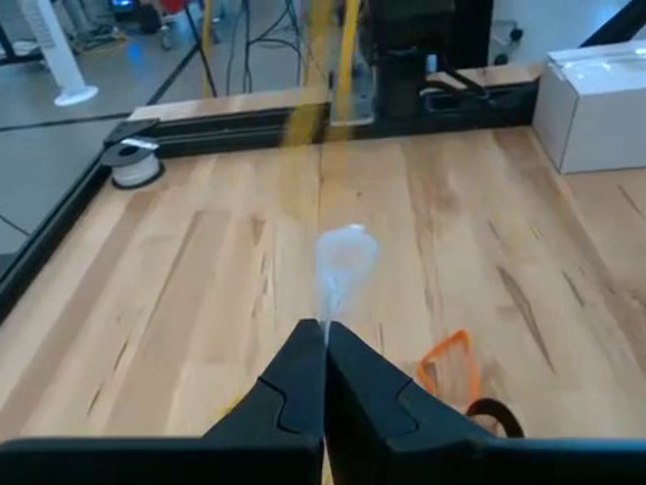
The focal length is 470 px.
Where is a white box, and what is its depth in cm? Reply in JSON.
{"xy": [638, 101], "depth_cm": 38.8}
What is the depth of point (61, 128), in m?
2.86
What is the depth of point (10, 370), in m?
0.36
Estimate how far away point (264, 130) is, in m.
0.58
